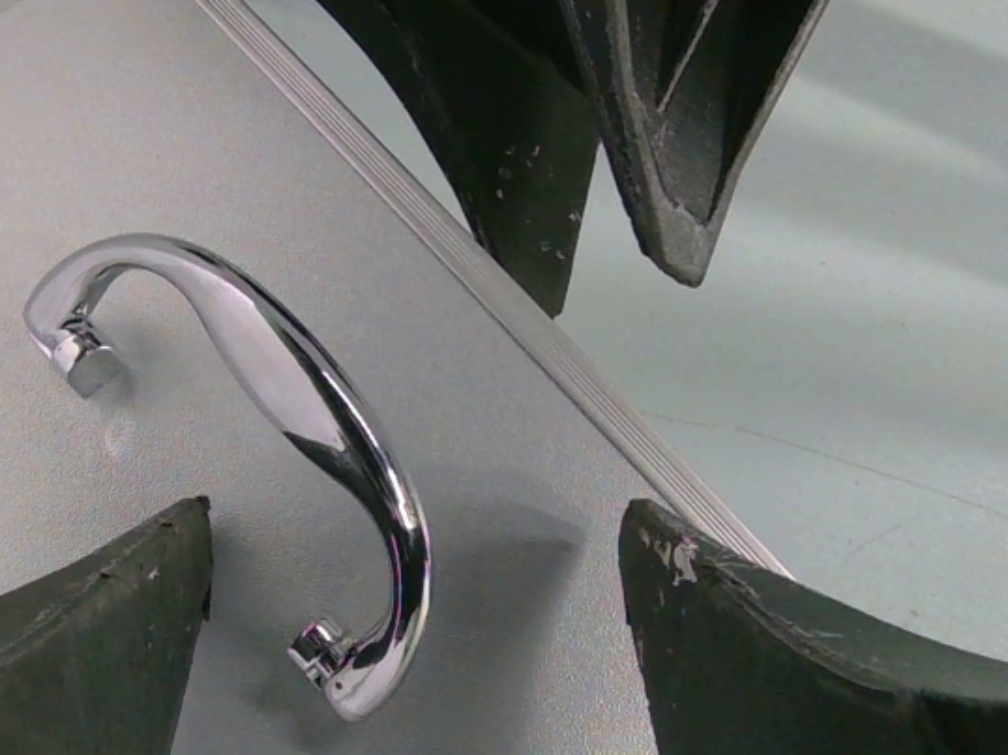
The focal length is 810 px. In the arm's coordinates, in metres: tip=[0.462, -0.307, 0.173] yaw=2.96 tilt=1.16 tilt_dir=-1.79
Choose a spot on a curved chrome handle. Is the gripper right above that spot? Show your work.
Curved chrome handle: pixel (291, 379)
Where the gripper would land: (413, 521)
Error right in the image ~ -0.020 m
Error up in the image ~ 0.016 m
Image right, in the arm's axes = (cos(yaw), sin(yaw)) = (cos(2.96), sin(2.96)) = (-0.984, 0.181)
Image up, in the arm's axes = (-sin(yaw), cos(yaw)) = (-0.181, -0.984)
Move = error right * image right + error up * image up = -0.020 * (-0.984, 0.181) + 0.016 * (-0.181, -0.984) = (0.017, -0.019) m
Goal = tip + move = (0.462, -0.307) + (0.017, -0.019) = (0.479, -0.326) m
Distance to move = sqrt(0.017**2 + (-0.019)**2) = 0.025 m
Lined up (within 0.02 m)? 0.025 >= 0.02, so no
